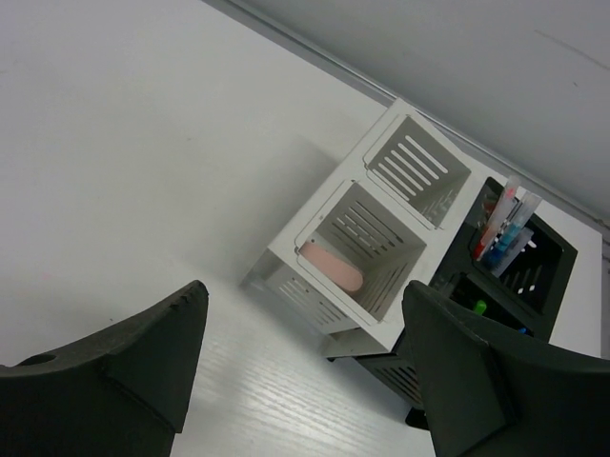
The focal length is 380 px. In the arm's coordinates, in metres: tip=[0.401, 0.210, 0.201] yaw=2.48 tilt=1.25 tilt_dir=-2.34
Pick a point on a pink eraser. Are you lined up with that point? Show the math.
Pink eraser: at (332, 267)
Spot straight below the gripper: (234, 343)
Offset right in the image ≈ 0.072 m
Offset up in the image ≈ 0.060 m
Image right, in the arm's axes = (cos(yaw), sin(yaw)) = (cos(2.48), sin(2.48)) = (-0.789, 0.614)
Image up, in the arm's axes = (-sin(yaw), cos(yaw)) = (-0.614, -0.789)
Move = offset right × image right + offset up × image up = 0.072 × (-0.789, 0.614) + 0.060 × (-0.614, -0.789) = (-0.094, -0.003) m
Target = tip + move = (0.401, 0.210) + (-0.094, -0.003) = (0.307, 0.207) m
Length of the move = √((-0.094)² + (-0.003)²) = 0.094 m
Lined up (within 0.02 m)? 0.094 ≥ 0.02, so no
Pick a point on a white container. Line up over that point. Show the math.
White container: at (382, 218)
Spot straight below the gripper: (234, 343)
Offset right in the image ≈ 0.093 m
Offset up in the image ≈ 0.084 m
Image right, in the arm's axes = (cos(yaw), sin(yaw)) = (cos(2.48), sin(2.48)) = (-0.789, 0.614)
Image up, in the arm's axes = (-sin(yaw), cos(yaw)) = (-0.614, -0.789)
Move = offset right × image right + offset up × image up = 0.093 × (-0.789, 0.614) + 0.084 × (-0.614, -0.789) = (-0.125, -0.009) m
Target = tip + move = (0.401, 0.210) + (-0.125, -0.009) = (0.276, 0.201) m
Length of the move = √((-0.125)² + (-0.009)²) = 0.125 m
Lined up before moving (within 0.02 m)? 0.125 ≥ 0.02, so no
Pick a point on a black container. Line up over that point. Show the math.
Black container: at (534, 276)
Spot straight below the gripper: (234, 343)
Offset right in the image ≈ 0.251 m
Offset up in the image ≈ 0.054 m
Image right, in the arm's axes = (cos(yaw), sin(yaw)) = (cos(2.48), sin(2.48)) = (-0.789, 0.614)
Image up, in the arm's axes = (-sin(yaw), cos(yaw)) = (-0.614, -0.789)
Move = offset right × image right + offset up × image up = 0.251 × (-0.789, 0.614) + 0.054 × (-0.614, -0.789) = (-0.231, 0.112) m
Target = tip + move = (0.401, 0.210) + (-0.231, 0.112) = (0.170, 0.322) m
Length of the move = √((-0.231)² + 0.112²) = 0.257 m
Lined up before moving (within 0.02 m)? 0.257 ≥ 0.02, so no
